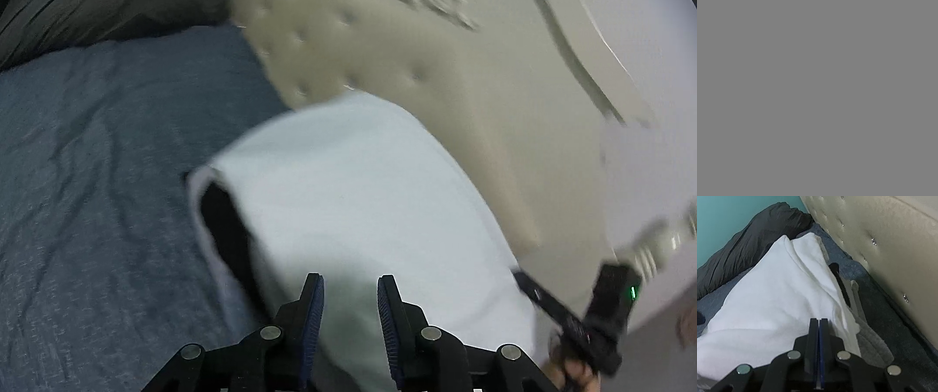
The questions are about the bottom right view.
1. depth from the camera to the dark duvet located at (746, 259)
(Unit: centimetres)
93.1 centimeters
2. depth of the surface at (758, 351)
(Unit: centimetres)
11.2 centimeters
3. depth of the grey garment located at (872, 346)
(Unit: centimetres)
13.6 centimeters
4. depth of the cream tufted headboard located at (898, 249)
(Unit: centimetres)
22.0 centimeters
